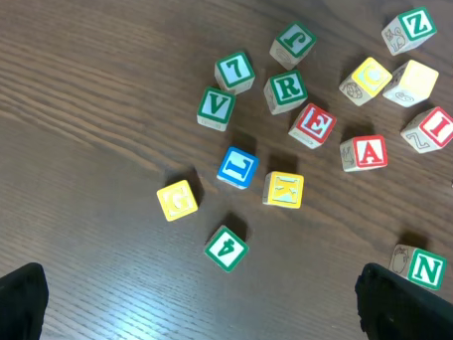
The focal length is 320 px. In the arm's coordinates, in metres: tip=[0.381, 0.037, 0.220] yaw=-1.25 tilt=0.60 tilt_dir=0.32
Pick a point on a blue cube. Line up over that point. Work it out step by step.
Blue cube: pixel (239, 164)
Spot straight below the gripper: (196, 235)
Offset right in the image ≈ 0.040 m
Offset up in the image ≈ 0.067 m
Image right, in the arm's axes = (cos(yaw), sin(yaw)) = (cos(-1.25), sin(-1.25)) = (0.315, -0.949)
Image up, in the arm's axes = (-sin(yaw), cos(yaw)) = (0.949, 0.315)
Move = offset right × image right + offset up × image up = 0.040 × (0.315, -0.949) + 0.067 × (0.949, 0.315) = (0.076, -0.017) m
Goal = tip + move = (0.381, 0.037) + (0.076, -0.017) = (0.457, 0.020) m
Distance to move = √(0.076² + (-0.017)²) = 0.078 m
Already lined up (within 0.02 m)? 0.078 ≥ 0.02, so no
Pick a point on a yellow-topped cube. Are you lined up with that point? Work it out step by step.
Yellow-topped cube: pixel (409, 87)
Spot straight below the gripper: (196, 235)
Offset right in the image ≈ 0.201 m
Offset up in the image ≈ 0.142 m
Image right, in the arm's axes = (cos(yaw), sin(yaw)) = (cos(-1.25), sin(-1.25)) = (0.315, -0.949)
Image up, in the arm's axes = (-sin(yaw), cos(yaw)) = (0.949, 0.315)
Move = offset right × image right + offset up × image up = 0.201 × (0.315, -0.949) + 0.142 × (0.949, 0.315) = (0.198, -0.146) m
Goal = tip + move = (0.381, 0.037) + (0.198, -0.146) = (0.579, -0.109) m
Distance to move = √(0.198² + (-0.146)²) = 0.246 m
Lined up (within 0.02 m)? 0.246 ≥ 0.02, so no
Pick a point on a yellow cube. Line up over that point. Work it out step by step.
Yellow cube: pixel (178, 202)
Spot straight below the gripper: (196, 235)
Offset right in the image ≈ -0.016 m
Offset up in the image ≈ 0.032 m
Image right, in the arm's axes = (cos(yaw), sin(yaw)) = (cos(-1.25), sin(-1.25)) = (0.315, -0.949)
Image up, in the arm's axes = (-sin(yaw), cos(yaw)) = (0.949, 0.315)
Move = offset right × image right + offset up × image up = -0.016 × (0.315, -0.949) + 0.032 × (0.949, 0.315) = (0.025, 0.025) m
Goal = tip + move = (0.381, 0.037) + (0.025, 0.025) = (0.406, 0.062) m
Distance to move = √(0.025² + 0.025²) = 0.035 m
Already lined up (within 0.02 m)? 0.035 ≥ 0.02, so no
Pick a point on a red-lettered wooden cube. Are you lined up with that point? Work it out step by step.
Red-lettered wooden cube: pixel (312, 127)
Spot straight below the gripper: (196, 235)
Offset right in the image ≈ 0.108 m
Offset up in the image ≈ 0.102 m
Image right, in the arm's axes = (cos(yaw), sin(yaw)) = (cos(-1.25), sin(-1.25)) = (0.315, -0.949)
Image up, in the arm's axes = (-sin(yaw), cos(yaw)) = (0.949, 0.315)
Move = offset right × image right + offset up × image up = 0.108 × (0.315, -0.949) + 0.102 × (0.949, 0.315) = (0.131, -0.070) m
Goal = tip + move = (0.381, 0.037) + (0.131, -0.070) = (0.512, -0.033) m
Distance to move = √(0.131² + (-0.070)²) = 0.149 m
Lined up (within 0.02 m)? 0.149 ≥ 0.02, so no
